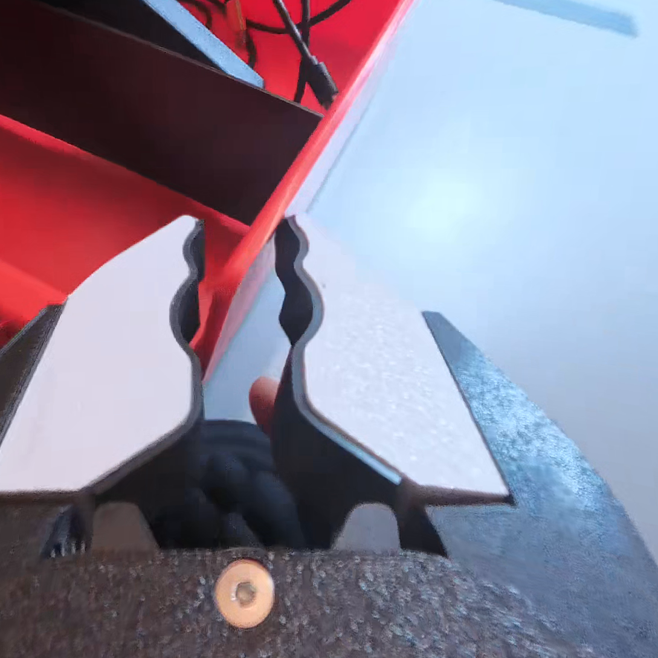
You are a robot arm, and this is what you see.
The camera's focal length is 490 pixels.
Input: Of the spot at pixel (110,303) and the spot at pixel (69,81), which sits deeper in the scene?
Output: spot at pixel (69,81)
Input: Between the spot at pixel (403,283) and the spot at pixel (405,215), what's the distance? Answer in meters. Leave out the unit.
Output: 0.044
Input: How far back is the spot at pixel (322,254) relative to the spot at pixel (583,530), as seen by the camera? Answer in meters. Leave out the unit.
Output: 0.040
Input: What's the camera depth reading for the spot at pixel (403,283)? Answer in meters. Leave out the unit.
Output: 0.246
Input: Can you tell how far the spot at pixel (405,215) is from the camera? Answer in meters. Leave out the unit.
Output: 0.266
